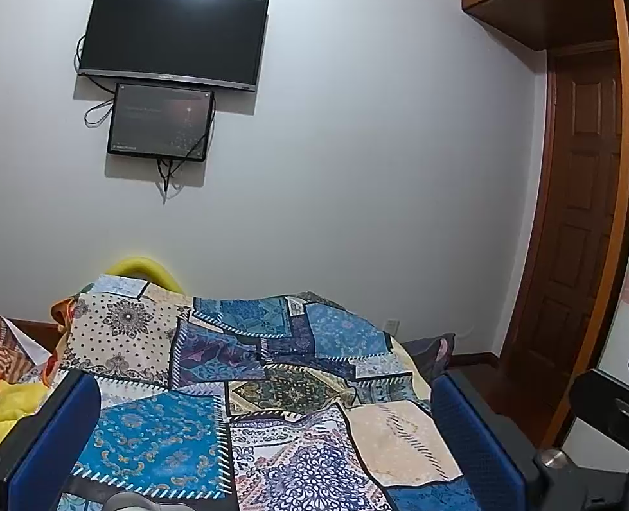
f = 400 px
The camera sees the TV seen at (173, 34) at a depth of 1.318 metres.
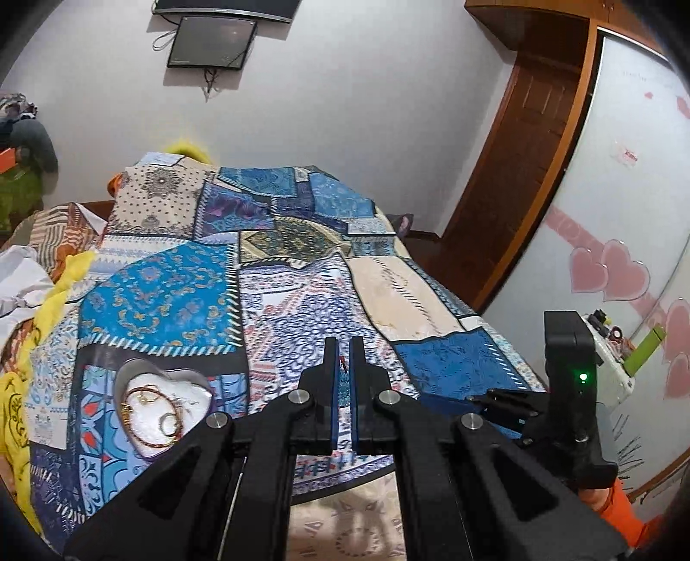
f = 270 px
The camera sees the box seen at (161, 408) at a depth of 0.168 metres.
